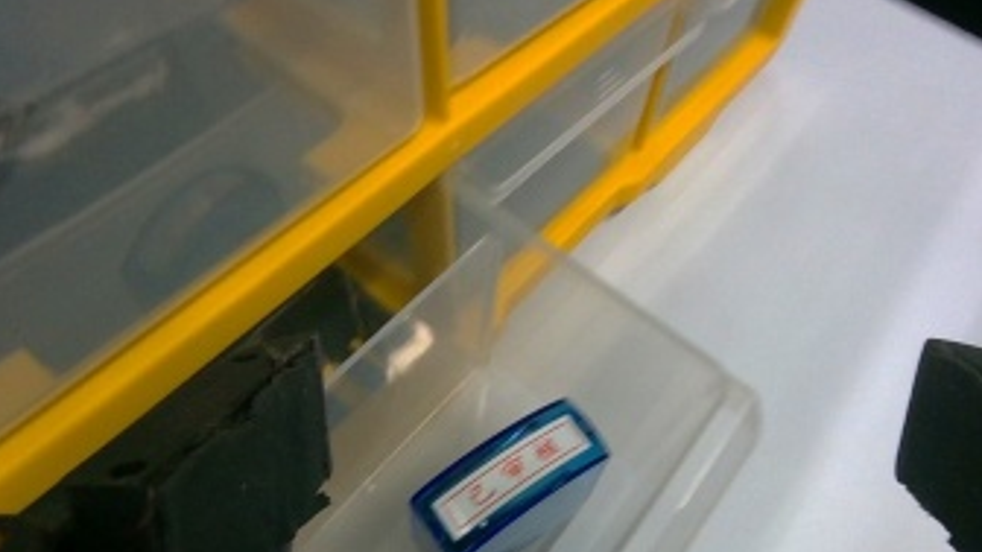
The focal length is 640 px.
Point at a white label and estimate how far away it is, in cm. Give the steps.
Pixel: (556, 442)
Edge pixels: (441, 523), (577, 427)
Span in pixels = √((577 − 441)² + (523 − 427)²) = 166 px
Physical span ≈ 3.9 cm
Distance from the camera = focal length × physical span / span in pixels = 640 × 3.9 / 166 = 15.0 cm
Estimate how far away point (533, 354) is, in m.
0.191
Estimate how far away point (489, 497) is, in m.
0.142
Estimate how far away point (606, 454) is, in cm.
15.5
